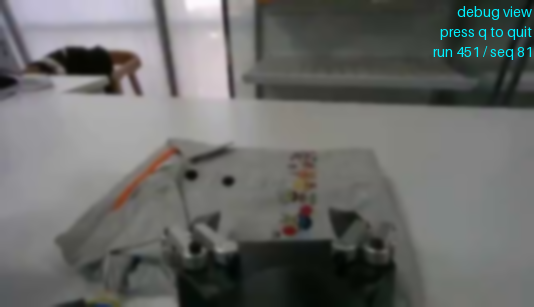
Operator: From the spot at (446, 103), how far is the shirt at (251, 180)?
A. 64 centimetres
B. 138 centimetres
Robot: B. 138 centimetres
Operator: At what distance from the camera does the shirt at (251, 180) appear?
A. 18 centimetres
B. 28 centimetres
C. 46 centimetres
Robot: B. 28 centimetres
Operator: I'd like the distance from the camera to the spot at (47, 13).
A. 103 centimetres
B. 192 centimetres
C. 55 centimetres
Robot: B. 192 centimetres
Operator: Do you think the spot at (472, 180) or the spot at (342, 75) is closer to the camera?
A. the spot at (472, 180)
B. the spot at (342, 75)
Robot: A. the spot at (472, 180)
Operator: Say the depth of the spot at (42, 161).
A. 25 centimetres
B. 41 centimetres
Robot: B. 41 centimetres
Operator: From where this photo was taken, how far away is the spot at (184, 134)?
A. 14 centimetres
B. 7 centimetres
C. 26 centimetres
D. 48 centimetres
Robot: D. 48 centimetres
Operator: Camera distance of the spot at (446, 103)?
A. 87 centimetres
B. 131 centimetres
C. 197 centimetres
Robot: B. 131 centimetres
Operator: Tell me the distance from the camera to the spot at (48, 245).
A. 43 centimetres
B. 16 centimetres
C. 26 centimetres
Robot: C. 26 centimetres
